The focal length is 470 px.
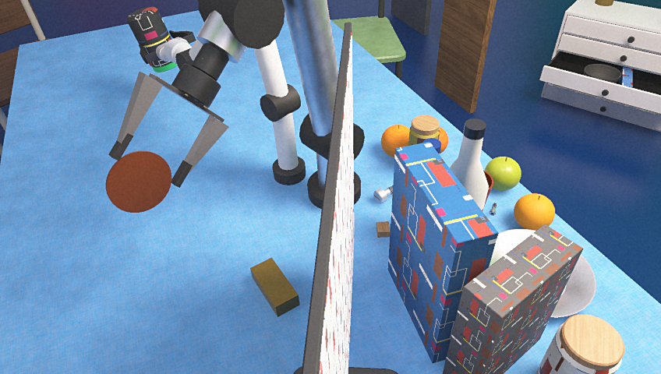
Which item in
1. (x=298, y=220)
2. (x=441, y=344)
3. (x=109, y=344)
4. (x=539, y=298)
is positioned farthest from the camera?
(x=298, y=220)

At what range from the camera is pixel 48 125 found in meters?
1.281

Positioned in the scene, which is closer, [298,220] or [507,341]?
[507,341]

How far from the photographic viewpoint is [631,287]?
810 millimetres

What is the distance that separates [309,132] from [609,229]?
138.1 centimetres

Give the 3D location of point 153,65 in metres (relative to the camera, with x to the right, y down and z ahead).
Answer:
(-0.467, -0.321, 1.235)

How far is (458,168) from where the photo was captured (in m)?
0.715

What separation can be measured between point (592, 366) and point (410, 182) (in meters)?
0.320

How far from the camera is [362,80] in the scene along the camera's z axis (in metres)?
1.390

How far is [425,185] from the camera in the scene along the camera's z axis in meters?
0.613

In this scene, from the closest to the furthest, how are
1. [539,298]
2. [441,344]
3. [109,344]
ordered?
1. [539,298]
2. [441,344]
3. [109,344]

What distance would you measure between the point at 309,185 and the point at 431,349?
1.399ft

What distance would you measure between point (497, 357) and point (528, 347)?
0.132 meters

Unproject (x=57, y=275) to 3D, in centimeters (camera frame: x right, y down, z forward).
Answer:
(-51.7, 16.8, 88.4)

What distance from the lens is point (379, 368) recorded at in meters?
0.709

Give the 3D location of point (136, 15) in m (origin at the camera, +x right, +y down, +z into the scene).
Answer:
(-0.485, -0.427, 1.164)

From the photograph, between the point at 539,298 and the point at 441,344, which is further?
the point at 441,344

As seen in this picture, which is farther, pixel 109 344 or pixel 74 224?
pixel 74 224

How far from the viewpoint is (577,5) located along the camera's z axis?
217.8cm

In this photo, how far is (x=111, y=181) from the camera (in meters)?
0.641

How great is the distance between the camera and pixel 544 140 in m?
2.148

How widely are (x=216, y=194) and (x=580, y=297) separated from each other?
738 millimetres

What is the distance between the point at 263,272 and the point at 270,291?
0.045m
